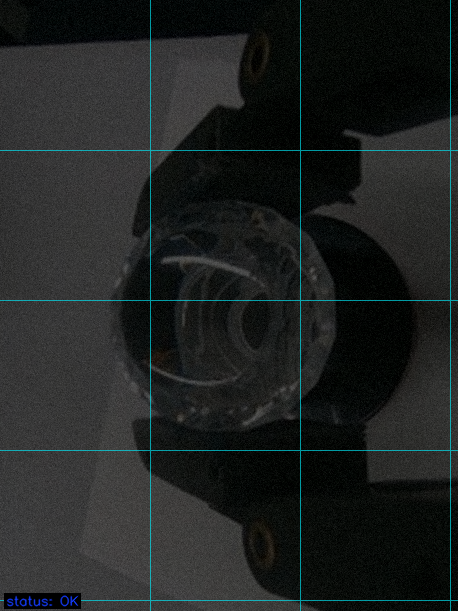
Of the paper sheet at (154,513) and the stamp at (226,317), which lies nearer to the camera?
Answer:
The stamp
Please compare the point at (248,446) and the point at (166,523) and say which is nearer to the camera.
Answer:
The point at (248,446)
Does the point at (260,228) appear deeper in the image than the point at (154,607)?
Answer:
No
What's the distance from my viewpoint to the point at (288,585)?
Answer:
6.8 centimeters
